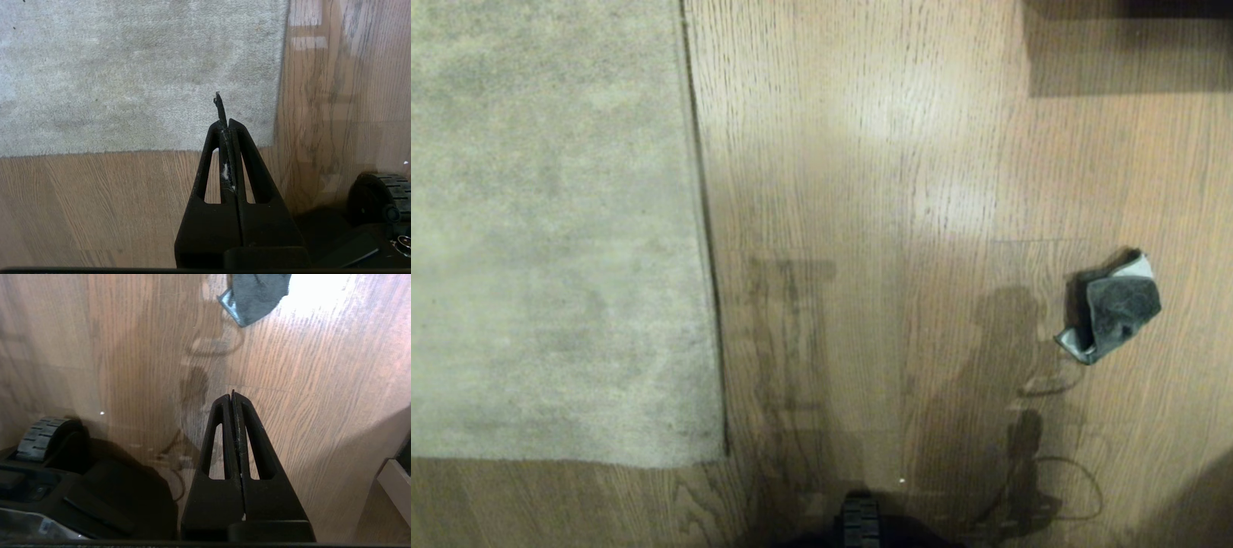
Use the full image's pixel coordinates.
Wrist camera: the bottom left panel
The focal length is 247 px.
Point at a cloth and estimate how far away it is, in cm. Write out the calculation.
Location: (256, 295)
Edges: (218, 300), (280, 300)
Apparent size = 280 - 218 = 62 px
Real size ≈ 9.6 cm
Distance from the camera = focal length · real size / apparent size = 247 · 9.6 / 62 = 38.2 cm
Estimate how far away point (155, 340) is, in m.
0.437
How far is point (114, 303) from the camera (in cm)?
41.3
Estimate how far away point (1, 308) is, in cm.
43.3
